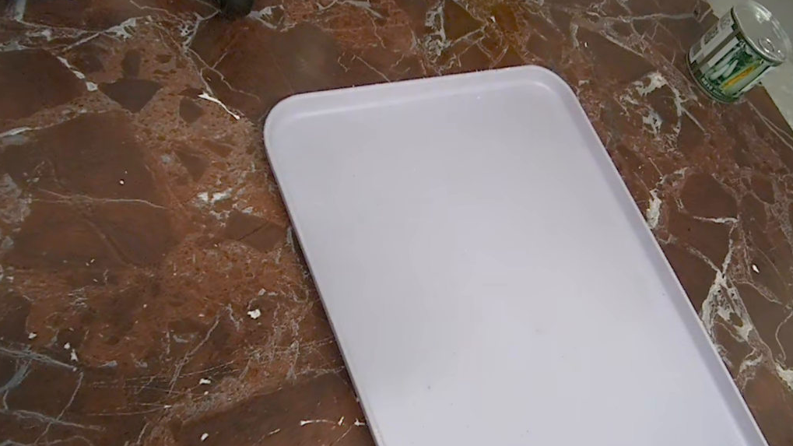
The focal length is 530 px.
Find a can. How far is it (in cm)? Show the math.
Pixel: (746, 43)
Edge pixels: (715, 25), (760, 78)
Apparent size = √((760 - 715)² + (78 - 25)²) = 70 px
Real size ≈ 6.7 cm
Depth = focal length × real size / apparent size = 530 × 6.7 / 70 = 50.7 cm
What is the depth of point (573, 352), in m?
0.362
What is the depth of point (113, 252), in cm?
27.8
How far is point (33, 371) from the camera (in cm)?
24.5
